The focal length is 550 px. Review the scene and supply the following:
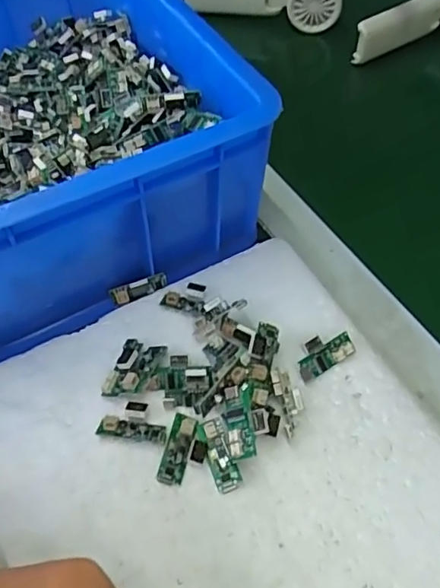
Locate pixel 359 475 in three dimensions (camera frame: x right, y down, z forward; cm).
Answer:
(7.7, 10.0, 30.7)

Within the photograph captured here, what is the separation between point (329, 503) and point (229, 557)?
60mm

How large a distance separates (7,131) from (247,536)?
0.332m

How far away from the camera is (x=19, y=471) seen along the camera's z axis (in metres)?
0.309

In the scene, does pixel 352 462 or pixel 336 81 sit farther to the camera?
pixel 336 81

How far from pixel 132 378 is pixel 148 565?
9.9 centimetres

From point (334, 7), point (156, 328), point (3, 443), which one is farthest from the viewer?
point (334, 7)

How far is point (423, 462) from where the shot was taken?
30.9 cm

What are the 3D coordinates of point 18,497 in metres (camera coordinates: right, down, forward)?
(-0.111, 0.111, 0.301)

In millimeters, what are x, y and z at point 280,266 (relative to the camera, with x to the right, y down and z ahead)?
(42, -19, 388)

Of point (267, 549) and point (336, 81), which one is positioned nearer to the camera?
point (267, 549)

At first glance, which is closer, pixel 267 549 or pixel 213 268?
pixel 267 549

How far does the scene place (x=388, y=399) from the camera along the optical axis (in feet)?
1.082

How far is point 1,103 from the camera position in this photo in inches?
16.88

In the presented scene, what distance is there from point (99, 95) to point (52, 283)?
0.148 m

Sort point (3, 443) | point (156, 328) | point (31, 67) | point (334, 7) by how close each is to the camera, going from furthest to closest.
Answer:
point (334, 7) → point (31, 67) → point (156, 328) → point (3, 443)

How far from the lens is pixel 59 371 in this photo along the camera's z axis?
1.119 ft

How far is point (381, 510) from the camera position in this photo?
0.974 feet

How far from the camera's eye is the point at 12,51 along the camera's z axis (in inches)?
17.12

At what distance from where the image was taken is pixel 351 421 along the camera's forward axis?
0.324 metres

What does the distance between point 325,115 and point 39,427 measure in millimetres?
468

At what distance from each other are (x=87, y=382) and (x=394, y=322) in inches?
8.07

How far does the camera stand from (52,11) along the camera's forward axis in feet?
1.422
